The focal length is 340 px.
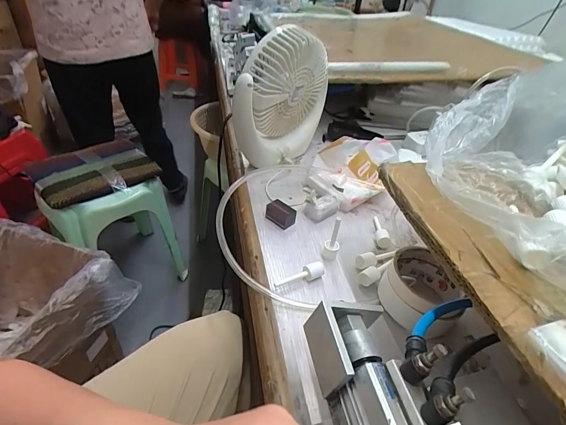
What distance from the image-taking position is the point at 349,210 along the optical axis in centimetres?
51.7

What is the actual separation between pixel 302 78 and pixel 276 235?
0.252 meters

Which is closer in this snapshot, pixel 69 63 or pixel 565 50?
pixel 69 63

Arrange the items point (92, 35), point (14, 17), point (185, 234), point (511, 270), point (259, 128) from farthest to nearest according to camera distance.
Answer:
point (14, 17)
point (185, 234)
point (92, 35)
point (259, 128)
point (511, 270)

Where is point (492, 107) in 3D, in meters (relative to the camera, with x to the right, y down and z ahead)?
(0.261, -0.130, 0.418)

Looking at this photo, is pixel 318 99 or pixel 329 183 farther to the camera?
pixel 318 99

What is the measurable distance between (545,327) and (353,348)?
4.80 inches

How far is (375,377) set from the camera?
0.714 feet

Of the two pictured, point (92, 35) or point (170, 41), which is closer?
point (92, 35)

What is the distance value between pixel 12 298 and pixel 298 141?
2.627 feet

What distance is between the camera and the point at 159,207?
3.378ft

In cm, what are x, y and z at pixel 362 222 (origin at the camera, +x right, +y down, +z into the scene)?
(11.9, 1.5, 50.3)

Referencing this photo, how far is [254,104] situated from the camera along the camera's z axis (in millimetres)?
509

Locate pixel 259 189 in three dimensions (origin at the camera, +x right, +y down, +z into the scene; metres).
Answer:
(-0.038, -0.036, 0.532)

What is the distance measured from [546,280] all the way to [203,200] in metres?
1.223

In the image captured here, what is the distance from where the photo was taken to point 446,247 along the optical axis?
26.2cm

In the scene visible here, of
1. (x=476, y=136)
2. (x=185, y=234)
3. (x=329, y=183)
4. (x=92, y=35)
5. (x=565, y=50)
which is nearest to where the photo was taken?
(x=476, y=136)

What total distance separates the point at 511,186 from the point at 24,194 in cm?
167.3

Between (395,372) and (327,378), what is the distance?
0.048m

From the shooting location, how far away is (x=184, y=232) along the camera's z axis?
65.62 inches

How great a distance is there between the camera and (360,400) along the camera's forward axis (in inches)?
8.81

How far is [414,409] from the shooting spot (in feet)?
0.670

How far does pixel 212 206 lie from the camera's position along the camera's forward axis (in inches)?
54.48
